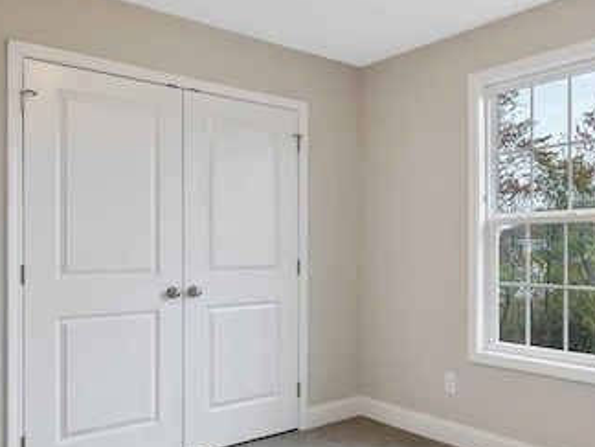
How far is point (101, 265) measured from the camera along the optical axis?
3.15 m

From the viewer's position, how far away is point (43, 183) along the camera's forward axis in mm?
3021

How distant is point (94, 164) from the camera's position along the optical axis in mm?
3152

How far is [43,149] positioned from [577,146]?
2.63m

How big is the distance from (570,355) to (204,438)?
2080 millimetres

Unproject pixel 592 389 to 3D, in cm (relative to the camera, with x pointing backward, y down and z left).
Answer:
(-268, 81, -144)

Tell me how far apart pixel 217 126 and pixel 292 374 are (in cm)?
160

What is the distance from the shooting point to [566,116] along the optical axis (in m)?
2.99

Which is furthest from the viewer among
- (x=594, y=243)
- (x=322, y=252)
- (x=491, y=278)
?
(x=322, y=252)

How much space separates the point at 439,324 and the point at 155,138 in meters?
1.94

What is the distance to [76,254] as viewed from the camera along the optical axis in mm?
3093

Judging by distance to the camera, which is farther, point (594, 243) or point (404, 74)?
point (404, 74)

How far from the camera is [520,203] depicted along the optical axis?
3196 mm

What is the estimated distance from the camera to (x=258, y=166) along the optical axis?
12.2 feet

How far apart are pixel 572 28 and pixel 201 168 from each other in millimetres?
2105

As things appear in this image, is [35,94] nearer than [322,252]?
Yes

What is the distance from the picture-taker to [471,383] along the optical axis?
3305 mm

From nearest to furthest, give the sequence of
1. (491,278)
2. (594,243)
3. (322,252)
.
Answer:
1. (594,243)
2. (491,278)
3. (322,252)

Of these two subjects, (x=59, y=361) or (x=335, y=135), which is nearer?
(x=59, y=361)

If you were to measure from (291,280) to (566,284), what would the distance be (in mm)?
1697

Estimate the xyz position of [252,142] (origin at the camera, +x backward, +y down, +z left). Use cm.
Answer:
(-370, -48, 25)

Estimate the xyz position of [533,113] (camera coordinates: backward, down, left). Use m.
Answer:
(-3.16, -0.61, -1.31)

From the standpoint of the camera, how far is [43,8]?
3077 millimetres
